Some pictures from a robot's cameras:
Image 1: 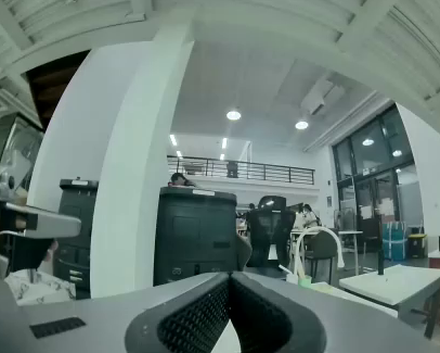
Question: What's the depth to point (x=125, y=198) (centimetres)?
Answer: 62 cm

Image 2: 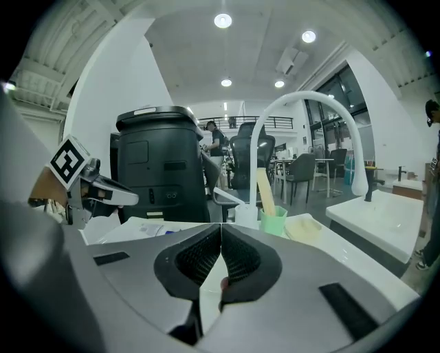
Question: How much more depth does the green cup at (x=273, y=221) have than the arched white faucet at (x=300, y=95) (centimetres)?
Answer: 9 cm

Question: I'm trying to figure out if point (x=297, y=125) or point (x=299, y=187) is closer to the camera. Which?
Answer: point (x=299, y=187)

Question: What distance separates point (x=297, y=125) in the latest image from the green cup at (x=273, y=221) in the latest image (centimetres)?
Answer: 687 cm

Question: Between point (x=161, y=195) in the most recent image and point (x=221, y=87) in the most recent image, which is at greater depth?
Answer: point (x=221, y=87) in the most recent image

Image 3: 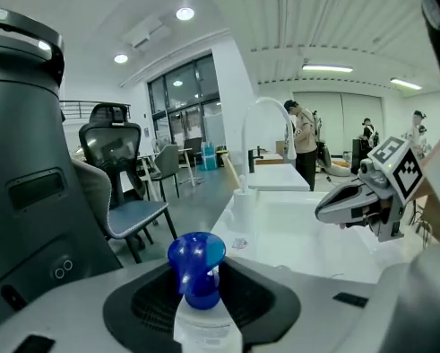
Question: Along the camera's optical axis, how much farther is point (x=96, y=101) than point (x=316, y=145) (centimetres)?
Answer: 199 cm

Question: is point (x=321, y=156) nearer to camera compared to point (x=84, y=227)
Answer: no

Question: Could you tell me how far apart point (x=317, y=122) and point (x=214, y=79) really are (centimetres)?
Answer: 409 cm

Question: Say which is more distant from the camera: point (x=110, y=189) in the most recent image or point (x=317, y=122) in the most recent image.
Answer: point (x=317, y=122) in the most recent image

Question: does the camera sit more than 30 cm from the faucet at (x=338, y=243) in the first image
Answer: yes

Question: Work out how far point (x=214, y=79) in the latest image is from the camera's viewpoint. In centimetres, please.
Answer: 440 cm

